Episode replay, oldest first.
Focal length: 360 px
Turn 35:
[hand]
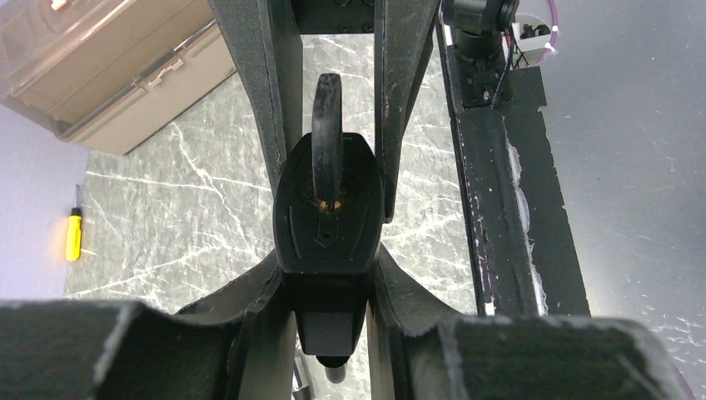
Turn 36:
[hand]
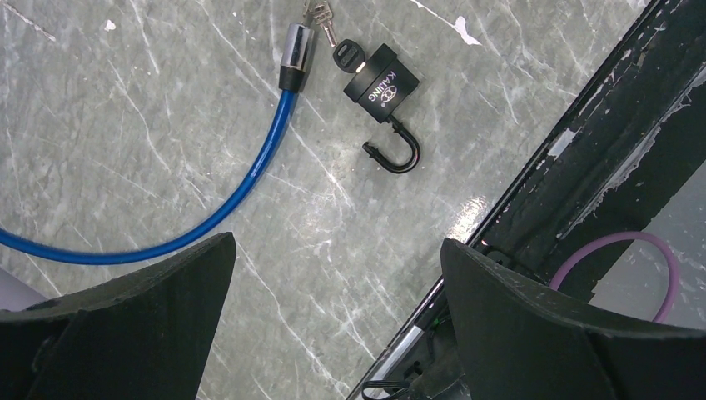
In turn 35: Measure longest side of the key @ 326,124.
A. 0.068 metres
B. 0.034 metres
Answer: B.
